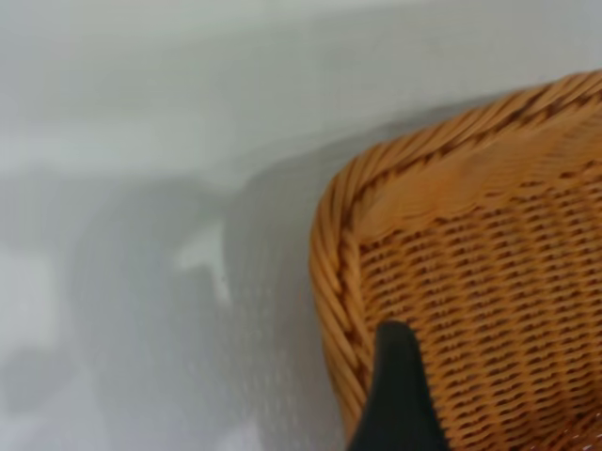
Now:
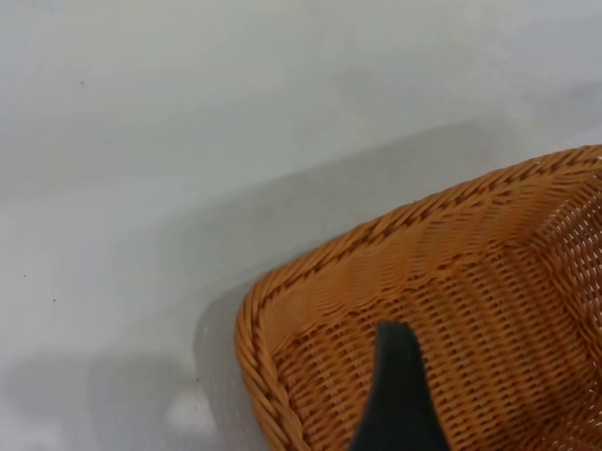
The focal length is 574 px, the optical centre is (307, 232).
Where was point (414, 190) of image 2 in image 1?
[539, 63]
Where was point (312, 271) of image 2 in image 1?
[437, 153]
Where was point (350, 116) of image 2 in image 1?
out of view
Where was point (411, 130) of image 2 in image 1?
out of view
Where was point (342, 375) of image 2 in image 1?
[416, 300]
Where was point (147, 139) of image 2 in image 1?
out of view
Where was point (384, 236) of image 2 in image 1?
[546, 116]
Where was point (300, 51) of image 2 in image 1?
out of view
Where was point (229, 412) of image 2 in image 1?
[259, 325]
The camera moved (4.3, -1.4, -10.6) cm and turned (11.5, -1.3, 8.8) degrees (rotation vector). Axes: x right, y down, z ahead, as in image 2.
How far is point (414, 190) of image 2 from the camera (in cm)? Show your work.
Same point in image 1: (539, 63)
Lens distortion: small
Corrected for the turn = (539, 63) rotated by (-11.5, 1.3, -8.8) degrees = (525, 149)
Parallax in x = 525 − 414 = 111 px
Pixels from centre = 525 − 307 = 218 px
Depth = (focal length × move right − pixels from centre × move ahead) ÷ parallax = (574 × 4.3 − 218 × (-10.6)) ÷ 111 = (2468.2 − (-2310.8)) ÷ 111 = 4779 ÷ 111 = 43.1 cm
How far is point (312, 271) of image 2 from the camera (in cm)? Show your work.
Same point in image 1: (437, 153)
Lens distortion: small
Corrected for the turn = (437, 153) rotated by (-11.5, 1.3, -8.8) degrees = (445, 248)
Parallax in x = 445 − 312 = 133 px
Pixels from centre = 445 − 307 = 138 px
Depth = (focal length × move right − pixels from centre × move ahead) ÷ parallax = (574 × 4.3 − 138 × (-10.6)) ÷ 133 = (2468.2 − (-1462.8)) ÷ 133 = 3931 ÷ 133 = 29.6 cm
